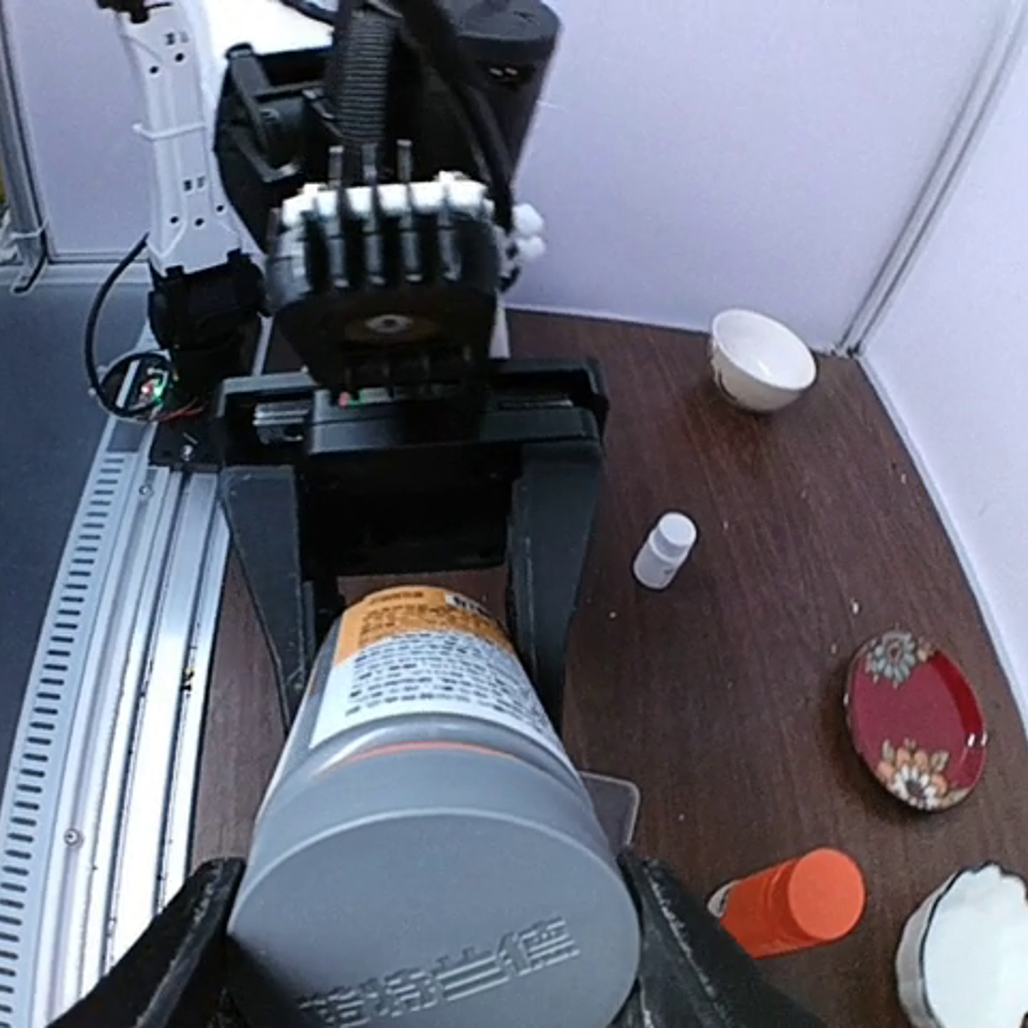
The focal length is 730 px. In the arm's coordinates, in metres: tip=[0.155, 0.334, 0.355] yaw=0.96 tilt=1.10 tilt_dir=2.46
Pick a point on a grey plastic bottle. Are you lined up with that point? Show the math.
Grey plastic bottle: at (433, 883)
Going straight down, the gripper lands at: (433, 896)
Error right in the image ≈ -0.002 m
Error up in the image ≈ -0.002 m
Image right, in the arm's axes = (cos(yaw), sin(yaw)) = (cos(0.96), sin(0.96)) = (0.574, 0.819)
Image up, in the arm's axes = (-sin(yaw), cos(yaw)) = (-0.819, 0.574)
Move = error right * image right + error up * image up = -0.002 * (0.574, 0.819) + (-0.002) * (-0.819, 0.574) = (0.000, -0.003) m
Goal = tip + move = (0.155, 0.334) + (0.000, -0.003) = (0.155, 0.331) m
Length of the move = sqrt(0.000^2 + (-0.003)^2) = 0.003 m
Lined up (within 0.02 m)? 0.003 < 0.02, so yes
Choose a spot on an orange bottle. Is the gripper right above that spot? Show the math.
Orange bottle: at (799, 904)
Going straight down, the gripper lands at: (433, 896)
Error right in the image ≈ 0.221 m
Error up in the image ≈ 0.014 m
Image right, in the arm's axes = (cos(yaw), sin(yaw)) = (cos(0.96), sin(0.96)) = (0.574, 0.819)
Image up, in the arm's axes = (-sin(yaw), cos(yaw)) = (-0.819, 0.574)
Move = error right * image right + error up * image up = 0.221 * (0.574, 0.819) + 0.014 * (-0.819, 0.574) = (0.115, 0.189) m
Goal = tip + move = (0.155, 0.334) + (0.115, 0.189) = (0.270, 0.523) m
Length of the move = sqrt(0.115^2 + 0.189^2) = 0.221 m
Lined up (within 0.02 m)? 0.221 >= 0.02, so no
